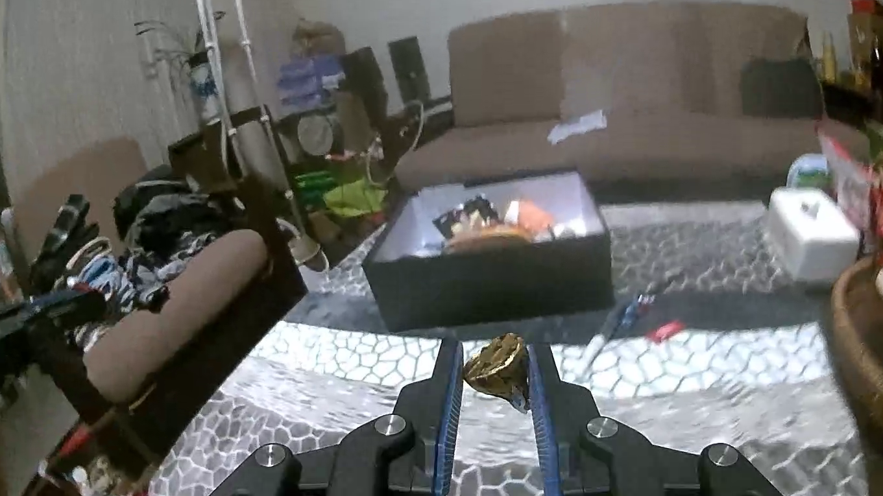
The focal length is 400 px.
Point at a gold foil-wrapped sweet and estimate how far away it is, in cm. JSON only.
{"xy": [497, 370], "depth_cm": 11.1}
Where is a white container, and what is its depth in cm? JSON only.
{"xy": [814, 238], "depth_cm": 42.3}
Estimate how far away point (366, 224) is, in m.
1.74
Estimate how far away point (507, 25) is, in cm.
168.9
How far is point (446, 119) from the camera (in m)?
1.88
